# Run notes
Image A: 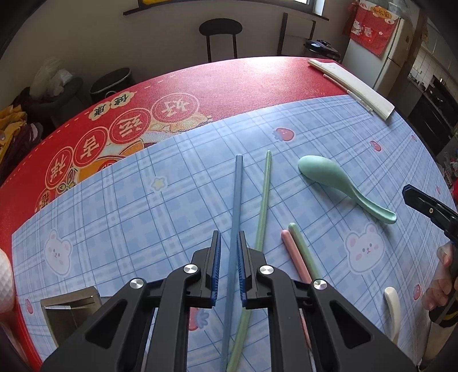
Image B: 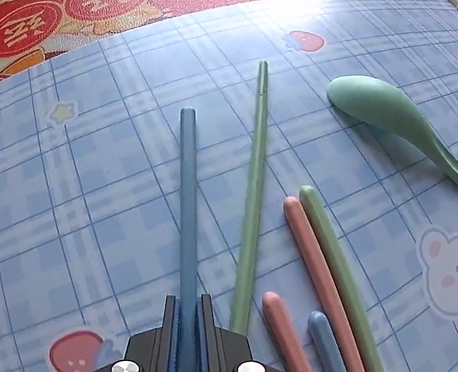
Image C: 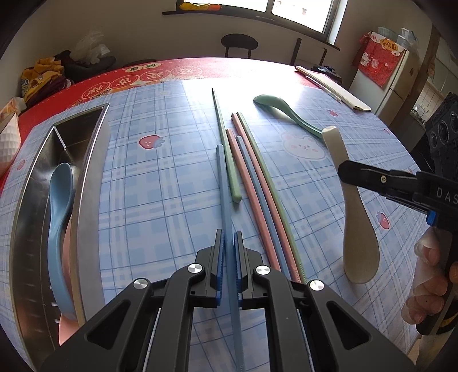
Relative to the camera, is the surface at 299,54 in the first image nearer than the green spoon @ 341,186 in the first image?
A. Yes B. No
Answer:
B.
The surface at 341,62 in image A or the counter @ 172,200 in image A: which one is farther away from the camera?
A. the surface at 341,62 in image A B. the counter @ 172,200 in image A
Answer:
A.
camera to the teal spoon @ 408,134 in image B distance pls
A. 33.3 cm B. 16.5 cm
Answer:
B.
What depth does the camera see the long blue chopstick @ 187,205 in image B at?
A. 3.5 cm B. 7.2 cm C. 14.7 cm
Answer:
C.
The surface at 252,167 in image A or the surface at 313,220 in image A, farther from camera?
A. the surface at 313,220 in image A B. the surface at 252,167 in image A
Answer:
B.
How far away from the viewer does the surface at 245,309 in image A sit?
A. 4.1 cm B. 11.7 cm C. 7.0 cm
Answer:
B.
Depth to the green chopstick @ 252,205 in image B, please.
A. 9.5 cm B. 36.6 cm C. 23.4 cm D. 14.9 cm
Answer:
D.
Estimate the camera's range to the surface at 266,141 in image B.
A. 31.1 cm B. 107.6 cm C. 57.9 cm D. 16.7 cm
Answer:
D.
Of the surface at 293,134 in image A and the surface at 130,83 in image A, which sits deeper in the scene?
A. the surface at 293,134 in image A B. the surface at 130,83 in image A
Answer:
B.
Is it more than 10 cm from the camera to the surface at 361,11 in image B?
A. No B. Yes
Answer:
B.
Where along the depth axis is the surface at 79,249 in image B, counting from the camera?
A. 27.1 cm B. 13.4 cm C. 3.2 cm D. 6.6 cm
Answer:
B.
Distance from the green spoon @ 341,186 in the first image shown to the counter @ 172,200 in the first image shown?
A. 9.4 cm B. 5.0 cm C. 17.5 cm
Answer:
C.
